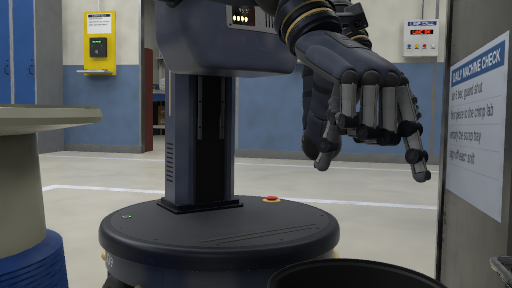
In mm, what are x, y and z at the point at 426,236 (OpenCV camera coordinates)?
(696, 377, 1832)

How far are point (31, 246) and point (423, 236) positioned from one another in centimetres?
160.8

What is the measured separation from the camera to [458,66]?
2.352 feet

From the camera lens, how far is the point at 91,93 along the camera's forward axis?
516.8cm

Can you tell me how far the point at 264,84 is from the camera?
473.2 cm

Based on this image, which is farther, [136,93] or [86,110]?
[136,93]

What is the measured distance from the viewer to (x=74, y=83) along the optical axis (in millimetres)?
5205

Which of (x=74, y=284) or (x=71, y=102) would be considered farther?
(x=71, y=102)

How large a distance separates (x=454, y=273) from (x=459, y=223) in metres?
0.085

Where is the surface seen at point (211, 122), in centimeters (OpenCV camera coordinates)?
(-10.5, -5.1, 106.4)

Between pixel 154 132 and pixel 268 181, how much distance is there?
5.941 m

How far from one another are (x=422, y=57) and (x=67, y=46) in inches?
153.63

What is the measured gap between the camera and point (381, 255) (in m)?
1.578

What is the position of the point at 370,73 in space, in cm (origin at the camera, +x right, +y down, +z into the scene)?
(9.9, -6.1, 38.7)

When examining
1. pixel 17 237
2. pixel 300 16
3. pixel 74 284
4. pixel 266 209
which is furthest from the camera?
pixel 74 284

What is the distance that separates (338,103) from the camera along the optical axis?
16.23 inches

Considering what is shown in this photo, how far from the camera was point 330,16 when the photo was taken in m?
0.443

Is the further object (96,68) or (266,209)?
(96,68)

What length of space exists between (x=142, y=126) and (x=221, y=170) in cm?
418.8

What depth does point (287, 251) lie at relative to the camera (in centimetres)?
80.2

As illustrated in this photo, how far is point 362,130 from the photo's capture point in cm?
39.2

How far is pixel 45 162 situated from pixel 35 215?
3.909m

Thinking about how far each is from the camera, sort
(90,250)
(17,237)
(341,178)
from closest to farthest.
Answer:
1. (17,237)
2. (90,250)
3. (341,178)
